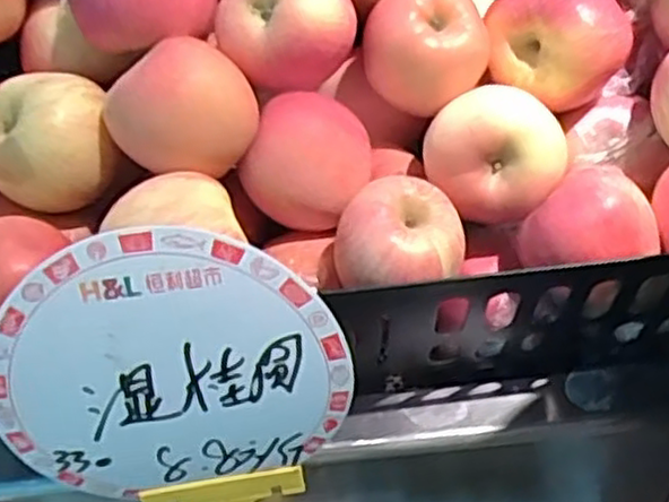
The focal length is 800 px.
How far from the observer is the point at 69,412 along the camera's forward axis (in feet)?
1.265

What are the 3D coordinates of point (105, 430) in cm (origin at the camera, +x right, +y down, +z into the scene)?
(-11.1, 8.7, 39.4)

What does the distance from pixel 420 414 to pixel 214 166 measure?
0.181m

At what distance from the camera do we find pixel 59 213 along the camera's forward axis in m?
0.448

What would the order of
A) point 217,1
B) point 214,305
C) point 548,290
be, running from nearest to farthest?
point 214,305
point 548,290
point 217,1

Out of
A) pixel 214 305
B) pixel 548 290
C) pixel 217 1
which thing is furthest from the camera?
pixel 217 1

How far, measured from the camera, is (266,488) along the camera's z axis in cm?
43.5

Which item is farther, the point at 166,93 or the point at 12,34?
the point at 12,34

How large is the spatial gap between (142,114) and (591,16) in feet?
0.783

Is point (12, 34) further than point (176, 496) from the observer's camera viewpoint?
Yes

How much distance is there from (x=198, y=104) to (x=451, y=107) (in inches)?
5.21

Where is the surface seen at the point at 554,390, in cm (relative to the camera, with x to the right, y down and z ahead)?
(12.8, 8.1, 46.4)

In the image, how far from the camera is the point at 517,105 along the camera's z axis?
1.384ft

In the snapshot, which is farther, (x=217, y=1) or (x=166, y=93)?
(x=217, y=1)

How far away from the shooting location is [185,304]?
1.185ft

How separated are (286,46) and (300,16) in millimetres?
17

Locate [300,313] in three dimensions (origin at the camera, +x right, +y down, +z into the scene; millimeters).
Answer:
(-16, 28, 365)

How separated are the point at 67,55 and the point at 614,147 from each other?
32.9cm

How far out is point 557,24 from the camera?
42.1cm

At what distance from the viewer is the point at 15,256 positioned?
15.19 inches

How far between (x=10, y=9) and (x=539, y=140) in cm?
30.7

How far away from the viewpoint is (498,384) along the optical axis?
466mm

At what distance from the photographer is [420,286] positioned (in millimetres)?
381
